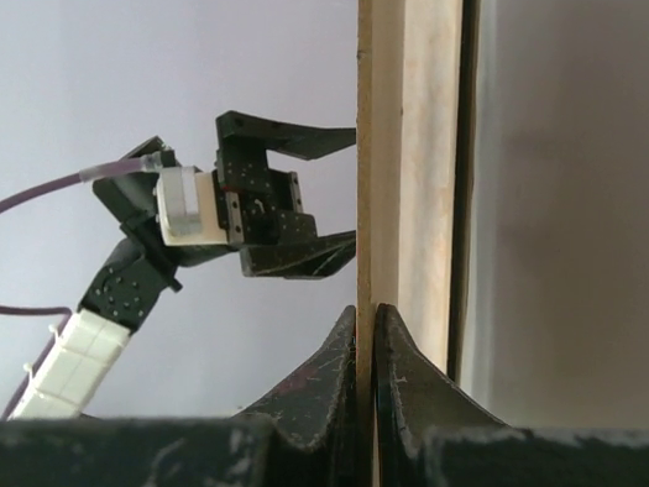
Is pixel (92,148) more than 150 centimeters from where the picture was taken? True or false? false
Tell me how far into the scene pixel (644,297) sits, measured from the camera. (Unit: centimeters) Estimated at 21.5 centimeters.
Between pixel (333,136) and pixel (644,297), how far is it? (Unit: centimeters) Approximately 29.8 centimeters.
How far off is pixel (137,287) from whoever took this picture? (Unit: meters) Roughly 0.505 meters.
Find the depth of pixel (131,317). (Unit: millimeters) The depth is 516 millimeters.
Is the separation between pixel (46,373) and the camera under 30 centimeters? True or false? false
